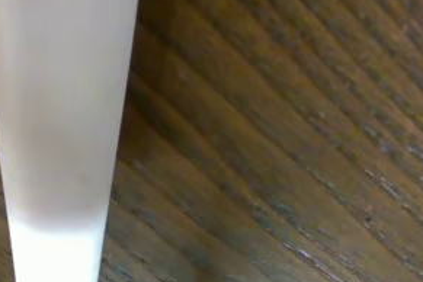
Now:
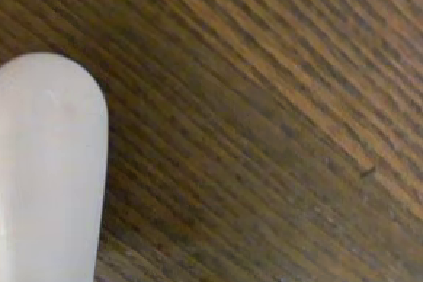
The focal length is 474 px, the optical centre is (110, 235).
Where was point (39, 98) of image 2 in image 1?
out of view
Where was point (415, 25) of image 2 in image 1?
out of view
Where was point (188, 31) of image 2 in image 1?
out of view
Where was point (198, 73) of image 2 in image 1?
out of view
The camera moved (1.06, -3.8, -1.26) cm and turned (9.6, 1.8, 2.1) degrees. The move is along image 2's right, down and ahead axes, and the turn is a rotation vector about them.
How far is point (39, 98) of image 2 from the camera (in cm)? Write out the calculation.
Same point in image 1: out of view, so can't triangulate
Estimated depth ≈ 7.3 cm
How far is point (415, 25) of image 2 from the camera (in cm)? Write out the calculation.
Same point in image 1: out of view, so can't triangulate
Estimated depth ≈ 7.5 cm
